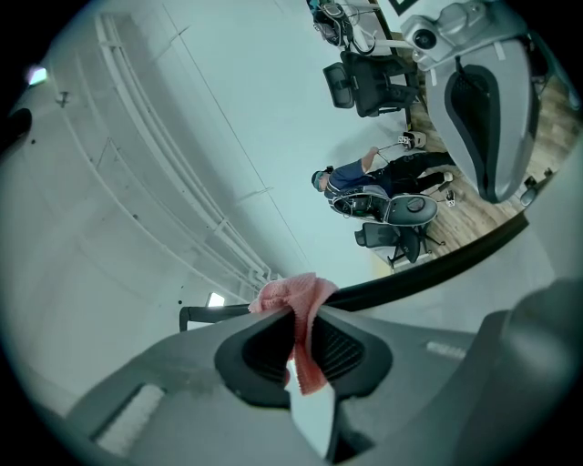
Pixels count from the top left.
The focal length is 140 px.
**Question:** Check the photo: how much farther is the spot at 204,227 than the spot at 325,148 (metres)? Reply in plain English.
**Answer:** By about 0.62 m.

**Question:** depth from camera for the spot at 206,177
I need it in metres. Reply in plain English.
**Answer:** 1.73 m or so.

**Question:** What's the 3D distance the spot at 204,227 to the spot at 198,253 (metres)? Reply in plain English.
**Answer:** The distance is about 0.46 m.

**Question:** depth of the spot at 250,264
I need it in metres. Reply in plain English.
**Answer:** About 2.13 m from the camera.

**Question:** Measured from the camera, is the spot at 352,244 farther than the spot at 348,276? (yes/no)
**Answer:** No

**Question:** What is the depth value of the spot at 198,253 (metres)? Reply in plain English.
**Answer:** Roughly 2.07 m.

